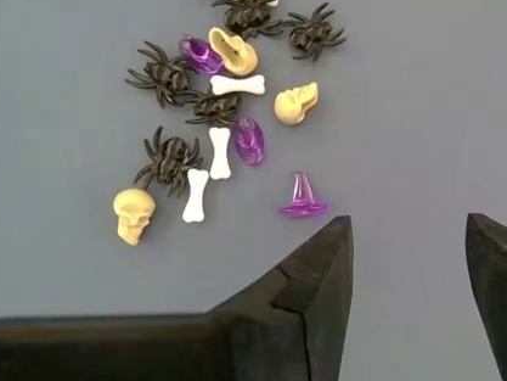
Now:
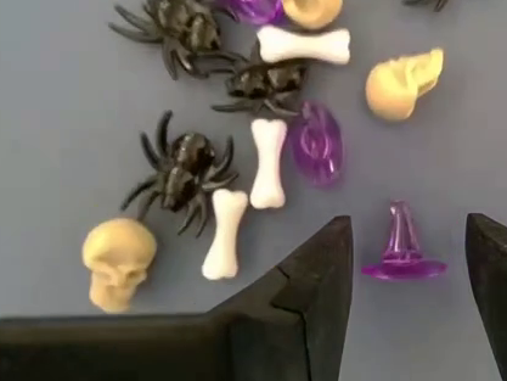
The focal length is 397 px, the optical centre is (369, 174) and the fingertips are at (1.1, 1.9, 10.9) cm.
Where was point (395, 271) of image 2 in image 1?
[297, 209]
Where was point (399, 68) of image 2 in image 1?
[291, 94]
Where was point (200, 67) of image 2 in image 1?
[177, 100]
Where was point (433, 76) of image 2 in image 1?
[311, 97]
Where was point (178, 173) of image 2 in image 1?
[167, 161]
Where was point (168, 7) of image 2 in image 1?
[158, 68]
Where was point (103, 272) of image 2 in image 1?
[125, 216]
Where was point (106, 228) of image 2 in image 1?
[125, 193]
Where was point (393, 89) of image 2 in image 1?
[288, 106]
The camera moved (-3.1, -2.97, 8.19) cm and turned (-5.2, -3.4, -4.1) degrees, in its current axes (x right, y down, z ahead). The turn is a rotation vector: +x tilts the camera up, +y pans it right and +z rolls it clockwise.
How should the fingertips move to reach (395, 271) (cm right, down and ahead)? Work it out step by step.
Match in image 1: (297, 209)
Lens distortion: small
With the camera's turn undone = (297, 209) rotated by (5.2, 3.4, 4.1) degrees = (320, 168)
Shift in y = 168 - 271 = -103 px
Pixels from centre = 168 - 174 = -6 px
Depth = (focal length * move down - pixels from centre * move ahead) / shift = (397 * (-2.97) - (-6) * 8.19) / (-103) = (-1179.09 - (-49.14)) / (-103) = -1129.95 / (-103) = 11.0 cm
Right of the camera = (x - centre x) * depth / focal length = (395 - 369) * 11.0 / 397 = 0.7 cm
Down from the camera = (y - centre y) * depth / focal length = (271 - 174) * 11.0 / 397 = 2.7 cm
Offset = (right, down, depth) - fingertips = (0.7, 2.7, 11.0) - (1.1, 1.9, 10.9) = (-0.4, 0.8, 0.1) cm
If I closed now, would that point be between the fingertips? yes
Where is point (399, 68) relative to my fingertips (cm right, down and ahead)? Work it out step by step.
Match in image 1: (291, 94)
Lens distortion: small
With the camera's turn undone = (291, 94) rotated by (5.2, 3.4, 4.1) degrees = (321, 52)
Shift in x = 321 - 399 = -78 px
Pixels from centre = 321 - 369 = -48 px
Depth = (focal length * move right - pixels from centre * move ahead) / shift = (397 * (-3.1) - (-48) * 8.19) / (-78) = (-1230.7 - (-393.12)) / (-78) = -837.58 / (-78) = 10.7 cm
Right of the camera = (x - centre x) * depth / focal length = (399 - 369) * 10.7 / 397 = 0.8 cm
Down from the camera = (y - centre y) * depth / focal length = (68 - 174) * 10.7 / 397 = -2.9 cm
Offset = (right, down, depth) - fingertips = (0.8, -2.9, 10.7) - (1.1, 1.9, 10.9) = (-0.3, -4.8, -0.2) cm
If I closed now, would that point be between the fingertips? no
